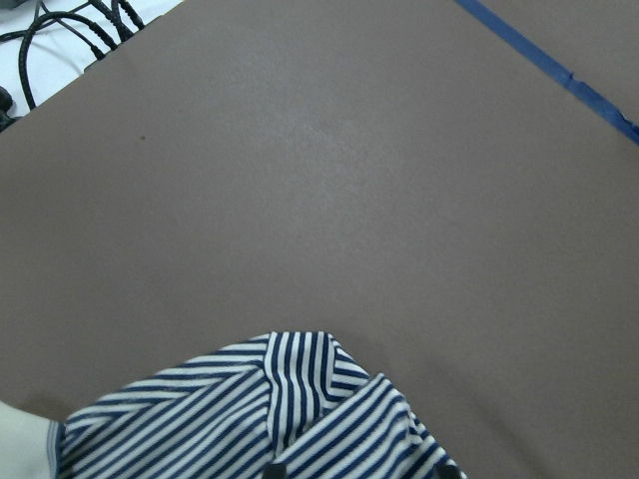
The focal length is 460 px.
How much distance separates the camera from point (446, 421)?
21.7 centimetres

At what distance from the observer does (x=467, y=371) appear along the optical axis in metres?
0.223

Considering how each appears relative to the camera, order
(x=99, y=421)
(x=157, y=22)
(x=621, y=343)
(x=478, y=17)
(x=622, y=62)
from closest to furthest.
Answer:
(x=621, y=343), (x=99, y=421), (x=622, y=62), (x=478, y=17), (x=157, y=22)

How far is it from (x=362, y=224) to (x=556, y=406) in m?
0.129

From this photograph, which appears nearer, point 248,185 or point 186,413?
point 186,413

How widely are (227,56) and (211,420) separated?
9.03 inches

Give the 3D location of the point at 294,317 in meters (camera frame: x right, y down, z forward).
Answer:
(-0.014, 0.043, 0.246)

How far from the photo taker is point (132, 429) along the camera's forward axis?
0.234 m

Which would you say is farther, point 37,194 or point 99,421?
point 37,194

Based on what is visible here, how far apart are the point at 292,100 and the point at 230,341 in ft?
0.501

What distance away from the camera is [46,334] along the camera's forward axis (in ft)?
0.869

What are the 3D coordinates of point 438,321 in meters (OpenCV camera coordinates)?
(0.060, 0.042, 0.233)

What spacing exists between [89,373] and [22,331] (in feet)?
0.172

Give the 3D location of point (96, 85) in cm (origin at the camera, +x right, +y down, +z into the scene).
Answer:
(-15.6, -10.7, 32.2)

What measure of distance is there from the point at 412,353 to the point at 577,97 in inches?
6.80

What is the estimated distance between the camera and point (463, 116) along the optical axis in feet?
0.882

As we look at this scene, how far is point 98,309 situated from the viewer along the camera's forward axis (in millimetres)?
265

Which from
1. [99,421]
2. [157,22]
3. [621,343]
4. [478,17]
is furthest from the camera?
[157,22]

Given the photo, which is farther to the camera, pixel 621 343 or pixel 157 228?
pixel 157 228

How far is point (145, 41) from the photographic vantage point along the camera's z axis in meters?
0.328

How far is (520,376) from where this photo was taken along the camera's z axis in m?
0.218

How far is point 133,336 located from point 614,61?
1.034ft

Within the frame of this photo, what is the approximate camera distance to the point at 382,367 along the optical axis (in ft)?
0.755
